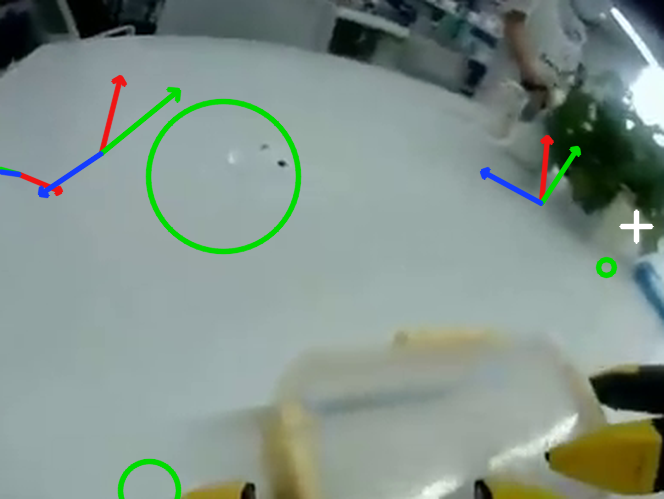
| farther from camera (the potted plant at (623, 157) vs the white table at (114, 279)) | potted plant |
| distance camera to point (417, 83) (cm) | 94.1 |
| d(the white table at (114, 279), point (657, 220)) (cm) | 78.9 |
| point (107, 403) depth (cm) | 15.2 |
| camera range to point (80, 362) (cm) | 16.2 |
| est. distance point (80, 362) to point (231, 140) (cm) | 27.9 |
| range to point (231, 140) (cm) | 37.6 |
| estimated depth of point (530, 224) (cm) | 48.1 |
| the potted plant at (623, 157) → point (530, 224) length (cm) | 22.3 |
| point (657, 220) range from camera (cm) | 47.5 |
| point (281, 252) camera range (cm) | 27.1 |
